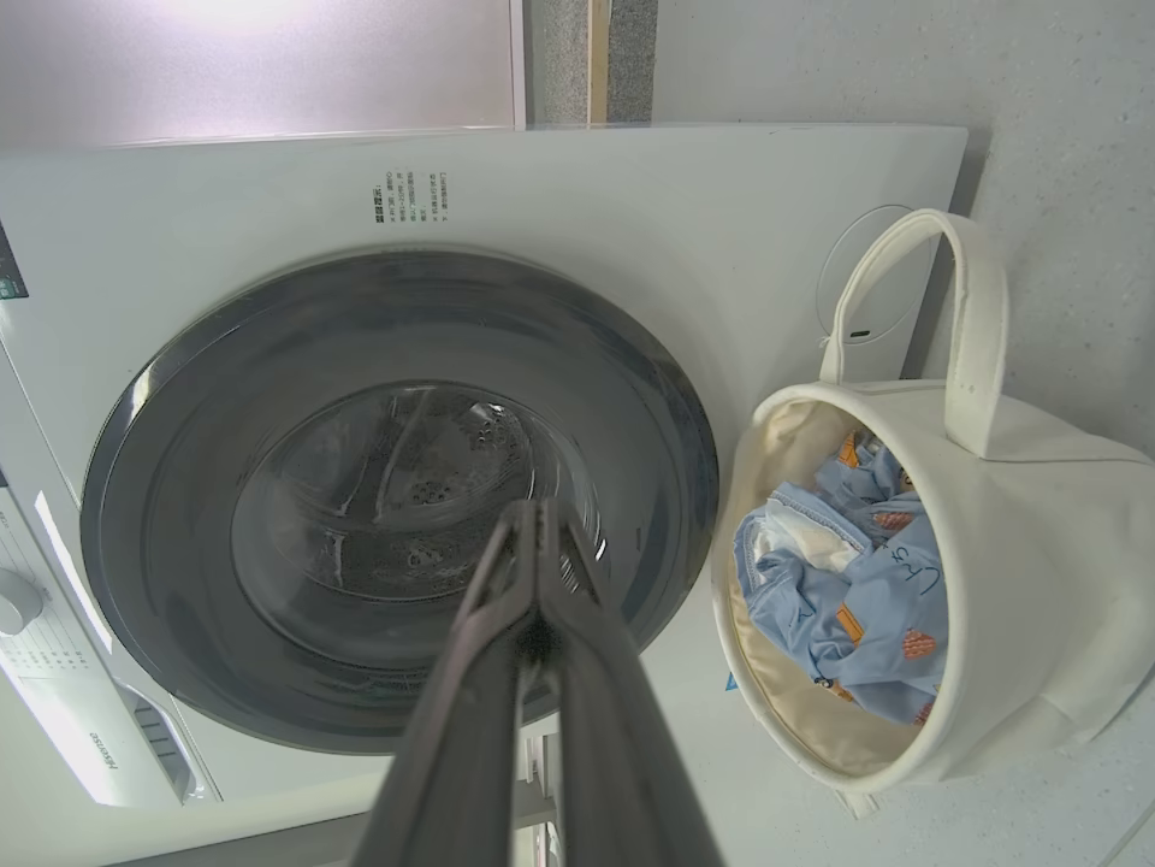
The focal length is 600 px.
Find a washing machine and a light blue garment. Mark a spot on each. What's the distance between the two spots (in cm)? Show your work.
Washing machine: pixel (214, 365), depth ≈ 36.4 cm
Light blue garment: pixel (888, 585), depth ≈ 38.3 cm
Offset in the image plane ≈ 45.0 cm
Depth offset = 38.3 − 36.4 = 1.9 cm
Straight-line distance = √(offset in the image plane² + depth offset²) = √(45.0² + 1.9²) = 45.0 cm
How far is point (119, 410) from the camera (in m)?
0.37
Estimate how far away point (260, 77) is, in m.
1.09
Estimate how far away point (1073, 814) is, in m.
0.46
